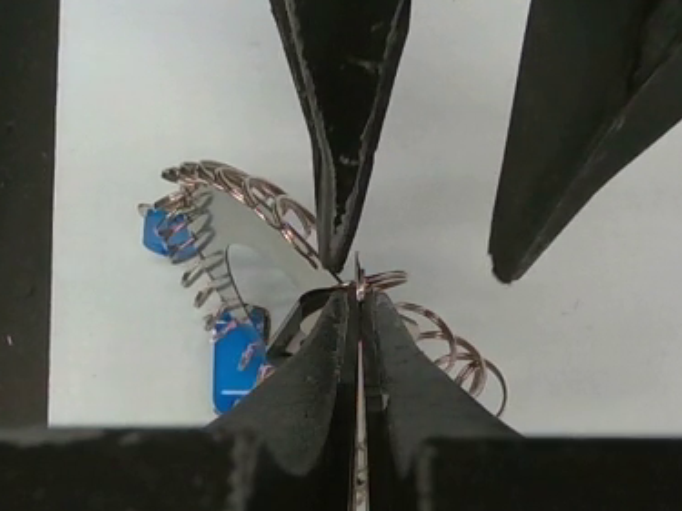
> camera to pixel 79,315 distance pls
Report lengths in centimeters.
31.4 centimeters
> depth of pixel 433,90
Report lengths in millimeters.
390 millimeters
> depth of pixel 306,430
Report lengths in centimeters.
8.0 centimeters
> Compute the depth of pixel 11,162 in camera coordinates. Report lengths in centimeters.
33.0 centimeters
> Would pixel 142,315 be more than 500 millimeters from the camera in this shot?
no
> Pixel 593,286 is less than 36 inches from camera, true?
yes
